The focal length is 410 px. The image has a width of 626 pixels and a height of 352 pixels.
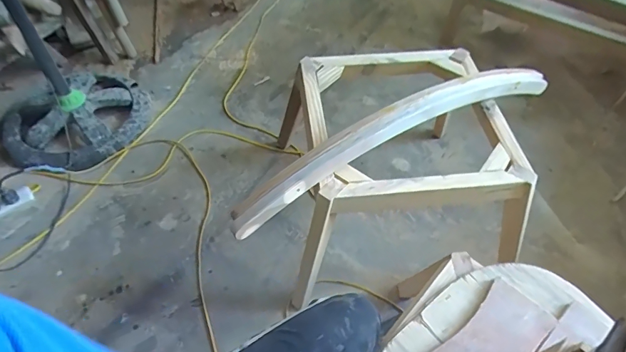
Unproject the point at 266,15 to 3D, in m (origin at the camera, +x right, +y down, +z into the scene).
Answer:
(-0.250, -0.861, 2.174)

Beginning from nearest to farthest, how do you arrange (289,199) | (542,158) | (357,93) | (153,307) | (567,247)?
(289,199), (153,307), (567,247), (542,158), (357,93)

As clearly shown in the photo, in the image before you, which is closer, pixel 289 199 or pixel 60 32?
pixel 289 199

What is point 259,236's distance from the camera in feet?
3.88

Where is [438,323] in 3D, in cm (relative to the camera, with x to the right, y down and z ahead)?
(19.7, 23.2, 63.8)

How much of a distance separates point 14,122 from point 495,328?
148.8cm

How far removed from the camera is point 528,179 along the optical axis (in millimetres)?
852

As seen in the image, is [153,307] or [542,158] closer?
[153,307]

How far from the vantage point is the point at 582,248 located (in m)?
1.20

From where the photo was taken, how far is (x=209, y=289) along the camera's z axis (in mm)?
1078

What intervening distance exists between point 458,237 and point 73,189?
1.18m

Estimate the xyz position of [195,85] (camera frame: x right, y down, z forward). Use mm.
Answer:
(-507, -387, 1743)

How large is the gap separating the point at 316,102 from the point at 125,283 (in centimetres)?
70.0

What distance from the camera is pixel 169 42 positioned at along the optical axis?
1.95 metres

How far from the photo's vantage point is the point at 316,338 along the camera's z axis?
1.605 feet

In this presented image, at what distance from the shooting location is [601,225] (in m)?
1.25

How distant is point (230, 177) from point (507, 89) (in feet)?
2.77

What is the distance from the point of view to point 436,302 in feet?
2.17

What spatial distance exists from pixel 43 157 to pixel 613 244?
69.72 inches

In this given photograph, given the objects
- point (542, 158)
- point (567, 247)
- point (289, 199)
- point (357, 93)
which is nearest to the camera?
point (289, 199)

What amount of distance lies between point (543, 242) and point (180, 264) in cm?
105.1

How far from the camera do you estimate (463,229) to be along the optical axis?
1.18 m

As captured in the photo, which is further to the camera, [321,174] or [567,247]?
[567,247]
